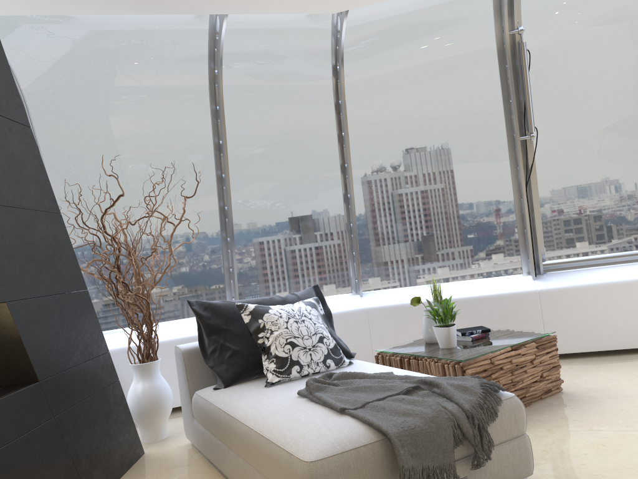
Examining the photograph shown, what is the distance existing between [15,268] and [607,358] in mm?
4451

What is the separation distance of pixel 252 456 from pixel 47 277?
4.50ft

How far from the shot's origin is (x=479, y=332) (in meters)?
4.04

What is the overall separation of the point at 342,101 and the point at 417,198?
1.19 metres

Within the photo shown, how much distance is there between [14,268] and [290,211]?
3.07 meters

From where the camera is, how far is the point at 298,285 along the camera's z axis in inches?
220

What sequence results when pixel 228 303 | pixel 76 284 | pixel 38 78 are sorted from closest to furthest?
pixel 76 284
pixel 228 303
pixel 38 78

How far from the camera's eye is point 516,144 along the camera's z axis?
15.8 feet

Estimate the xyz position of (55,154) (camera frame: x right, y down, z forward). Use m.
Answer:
(-2.20, -0.71, 4.61)

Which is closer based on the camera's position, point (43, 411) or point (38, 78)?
point (43, 411)

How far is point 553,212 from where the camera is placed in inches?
203

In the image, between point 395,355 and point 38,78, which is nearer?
point 395,355

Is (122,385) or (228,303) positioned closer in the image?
(228,303)

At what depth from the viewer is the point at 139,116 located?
15.6 feet

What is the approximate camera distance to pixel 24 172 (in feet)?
9.00

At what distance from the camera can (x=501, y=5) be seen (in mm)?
4496

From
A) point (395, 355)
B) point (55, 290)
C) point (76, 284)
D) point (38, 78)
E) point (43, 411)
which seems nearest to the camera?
point (43, 411)

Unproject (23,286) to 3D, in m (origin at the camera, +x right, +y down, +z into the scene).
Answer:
(-1.39, 0.22, 2.60)

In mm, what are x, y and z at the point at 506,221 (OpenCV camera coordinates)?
(1784, -175, 5265)

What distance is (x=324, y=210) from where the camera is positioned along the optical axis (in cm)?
549

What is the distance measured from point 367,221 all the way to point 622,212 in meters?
2.33

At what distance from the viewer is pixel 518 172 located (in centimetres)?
504

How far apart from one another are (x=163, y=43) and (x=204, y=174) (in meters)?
1.15
